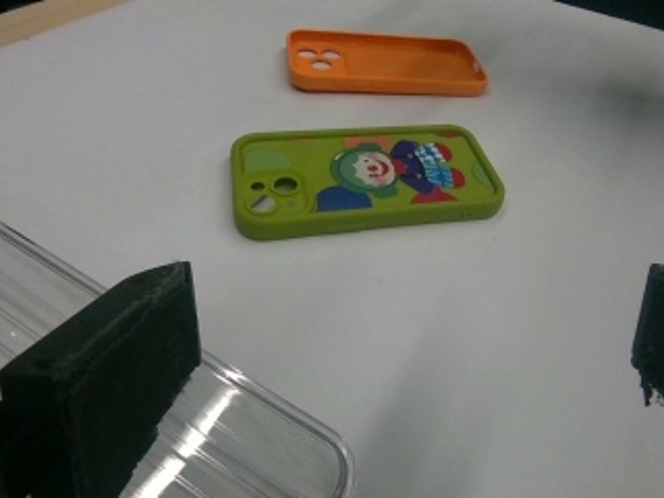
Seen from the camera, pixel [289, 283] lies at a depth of 22 centimeters.
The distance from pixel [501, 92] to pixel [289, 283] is 24 centimeters.
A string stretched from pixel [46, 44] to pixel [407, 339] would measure 34 centimeters.
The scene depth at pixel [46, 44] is 35 centimeters.
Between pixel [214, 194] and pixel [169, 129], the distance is 7 centimeters.
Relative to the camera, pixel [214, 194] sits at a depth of 26 centimeters.
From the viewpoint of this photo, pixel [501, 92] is 35 centimeters away.
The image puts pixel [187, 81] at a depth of 33 centimeters.
